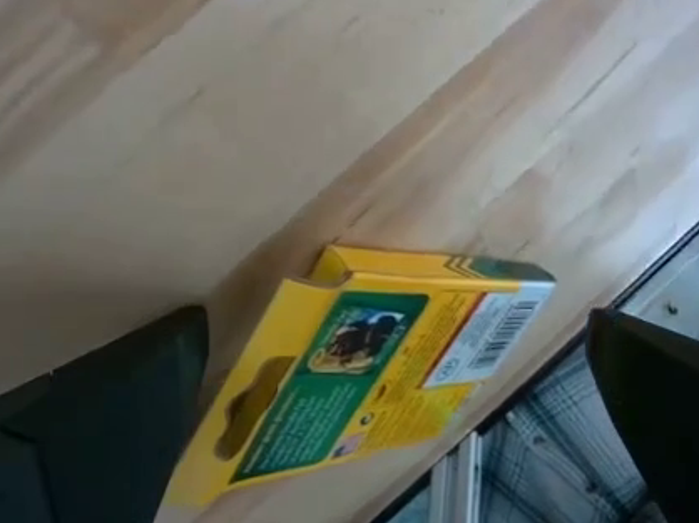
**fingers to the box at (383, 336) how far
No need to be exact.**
approximately 3 cm

